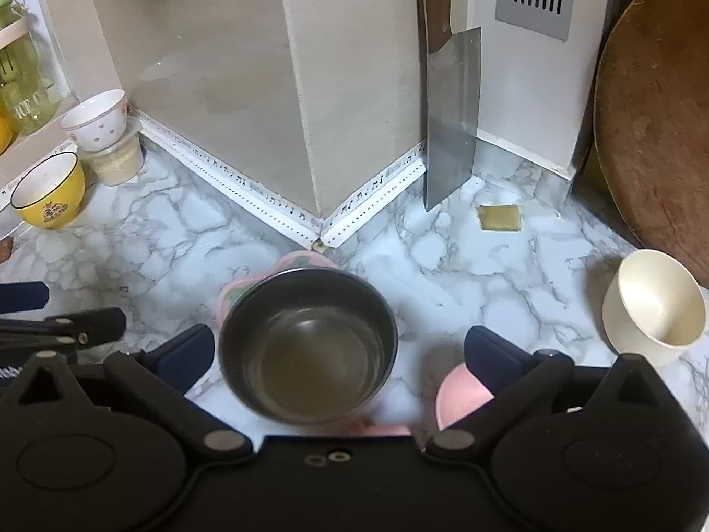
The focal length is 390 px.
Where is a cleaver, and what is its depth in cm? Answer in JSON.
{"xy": [451, 59], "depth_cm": 33.6}
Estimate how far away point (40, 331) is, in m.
0.119
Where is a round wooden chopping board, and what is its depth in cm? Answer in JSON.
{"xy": [666, 128], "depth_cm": 26.1}
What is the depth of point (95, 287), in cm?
40.0
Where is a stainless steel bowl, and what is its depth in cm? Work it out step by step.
Position in the image: (309, 340)
Edges: (231, 389), (384, 300)
Apparent size = sqrt((384 - 231)^2 + (389 - 300)^2) = 177 px
Real size: about 12.7 cm
Depth = focal length * real size / apparent size = 390 * 12.7 / 177 = 28.0 cm
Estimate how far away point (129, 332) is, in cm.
35.4
